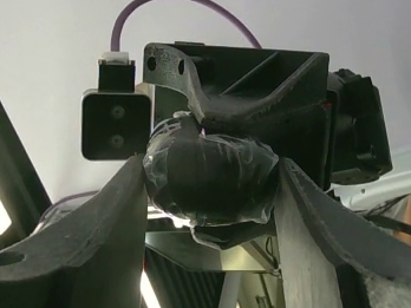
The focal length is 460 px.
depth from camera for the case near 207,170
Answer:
4.8 in
